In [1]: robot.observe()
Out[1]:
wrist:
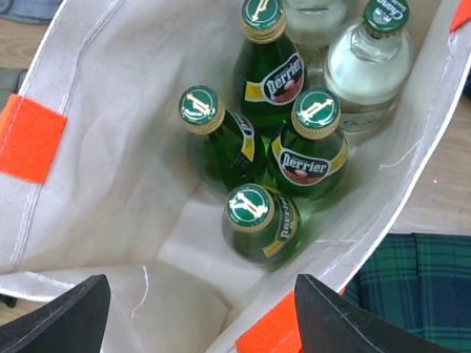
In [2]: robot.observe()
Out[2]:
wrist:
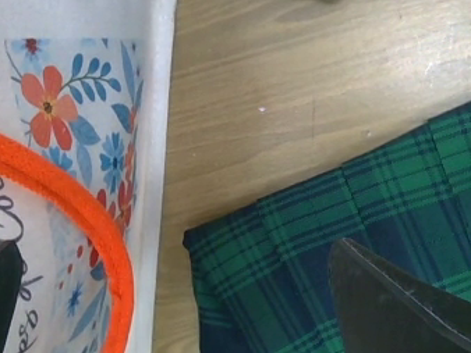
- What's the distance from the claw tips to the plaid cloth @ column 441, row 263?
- 22.0 centimetres
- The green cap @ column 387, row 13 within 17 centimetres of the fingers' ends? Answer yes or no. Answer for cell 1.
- no
